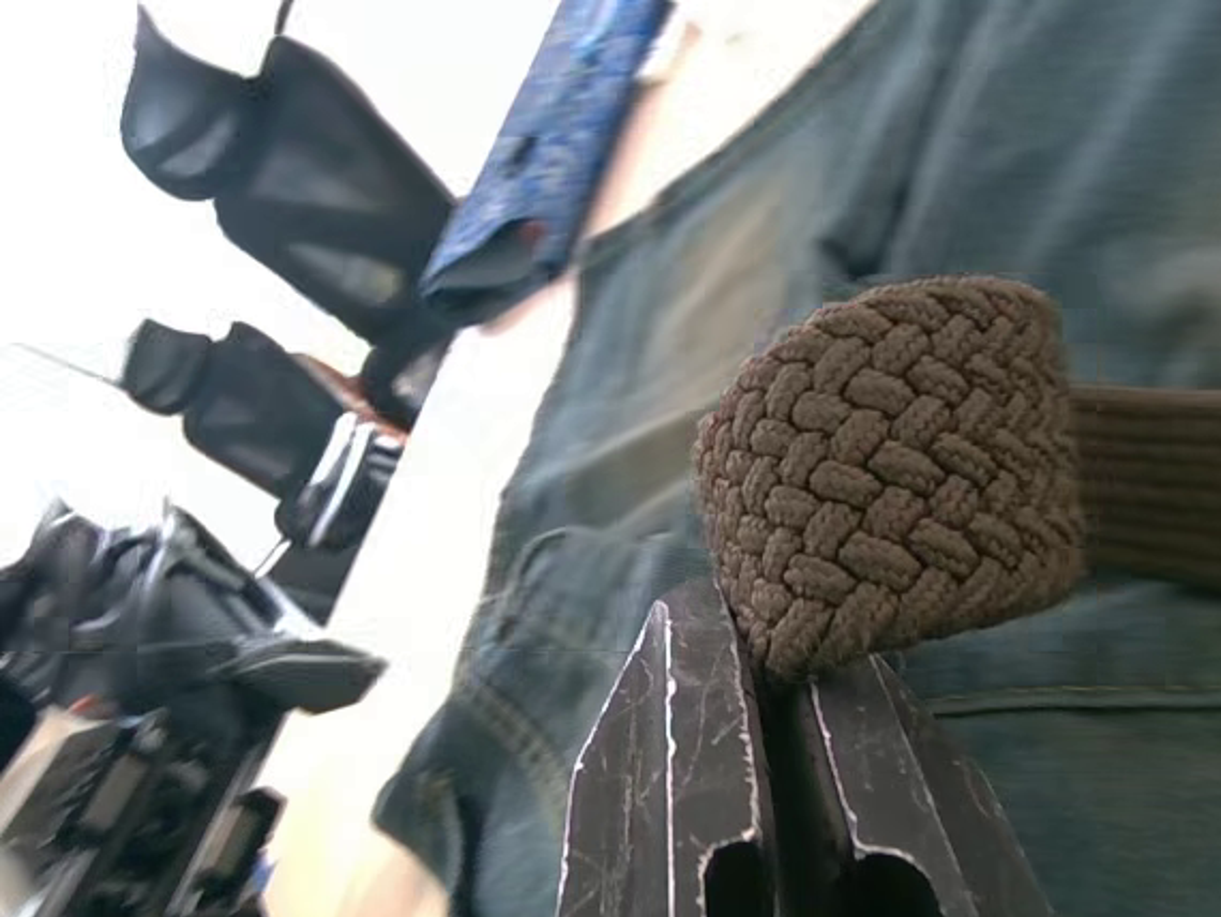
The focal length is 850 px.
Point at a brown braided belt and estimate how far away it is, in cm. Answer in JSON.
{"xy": [907, 476], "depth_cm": 7.4}
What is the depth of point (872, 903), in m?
0.061
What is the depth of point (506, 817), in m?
0.267
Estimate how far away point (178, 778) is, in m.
0.242
